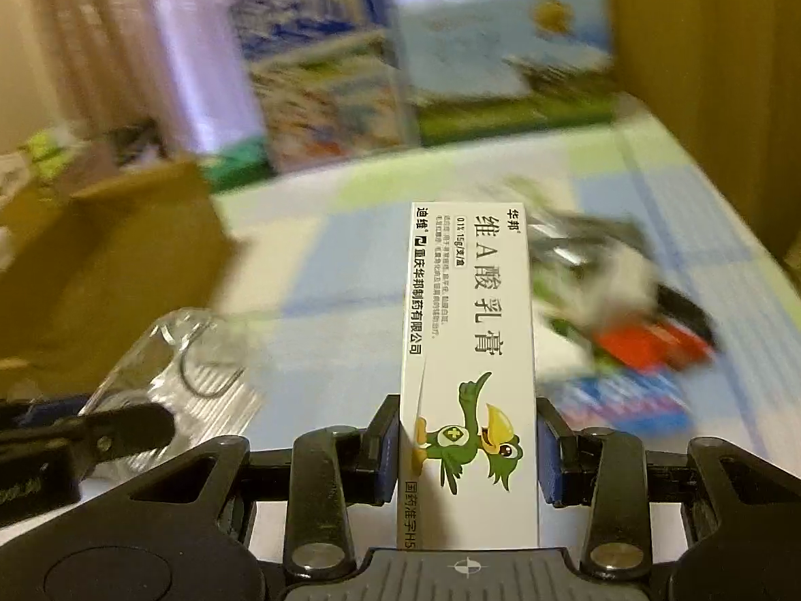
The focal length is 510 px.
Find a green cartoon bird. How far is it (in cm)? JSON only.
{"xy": [454, 444], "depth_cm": 12.1}
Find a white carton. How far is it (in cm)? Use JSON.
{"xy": [466, 386], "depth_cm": 12.9}
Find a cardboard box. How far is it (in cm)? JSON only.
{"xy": [136, 247], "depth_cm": 38.4}
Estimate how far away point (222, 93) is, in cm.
156.8
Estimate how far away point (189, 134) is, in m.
1.59
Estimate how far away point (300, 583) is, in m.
0.05
